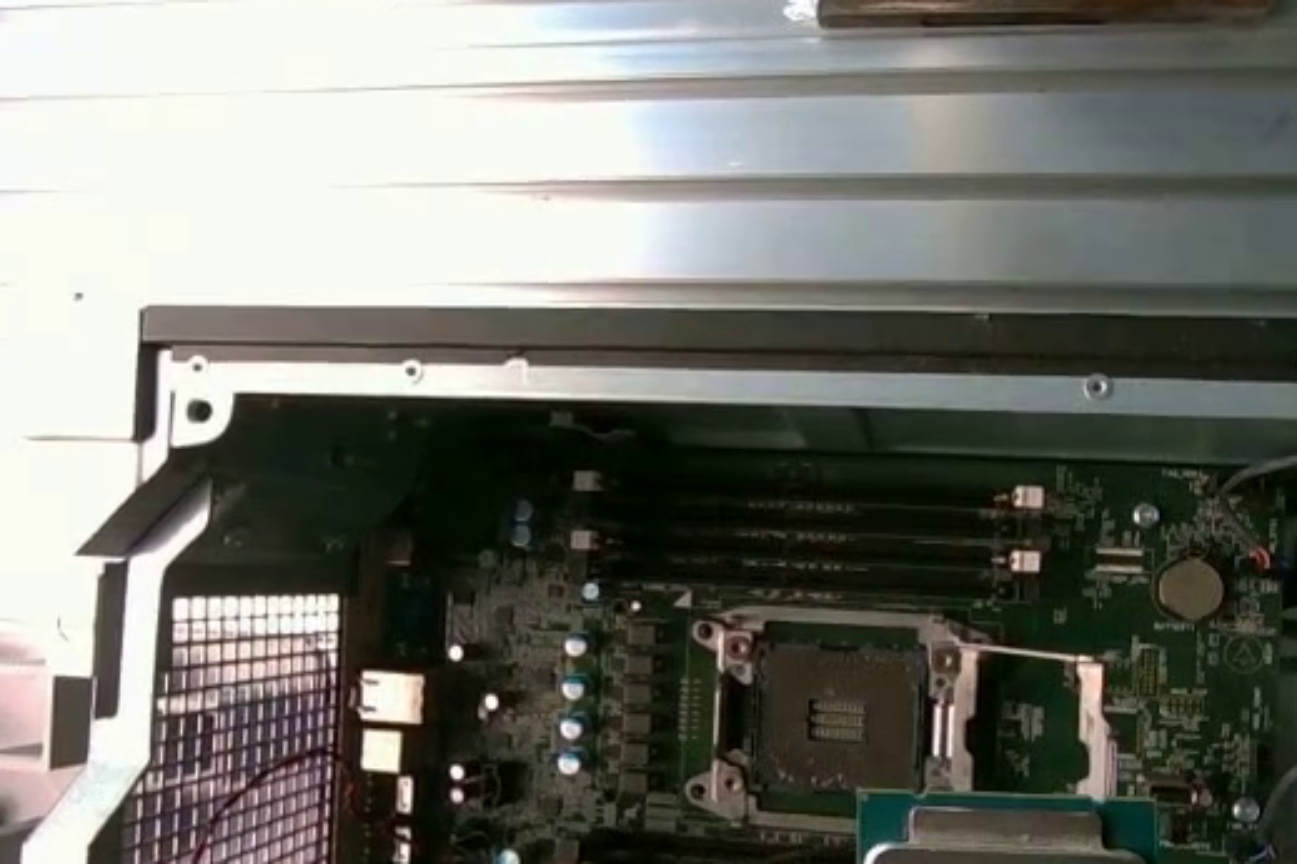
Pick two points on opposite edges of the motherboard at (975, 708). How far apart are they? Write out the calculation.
Physical size: about 28.7 cm
Endpoints: (442, 752), (1276, 684)
Apparent size = sqrt((1276 - 442)^2 + (752 - 684)^2) = 837 px
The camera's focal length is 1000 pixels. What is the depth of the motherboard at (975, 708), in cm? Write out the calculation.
Depth = focal length * physical size / apparent size = 1000 * 28.7 / 837 = 34.3 cm
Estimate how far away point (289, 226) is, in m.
0.393
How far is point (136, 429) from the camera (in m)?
0.216
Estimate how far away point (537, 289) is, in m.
0.374
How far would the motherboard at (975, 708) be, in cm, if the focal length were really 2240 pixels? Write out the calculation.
Depth = focal length * physical size / apparent size = 2240 * 28.7 / 837 = 76.8 cm
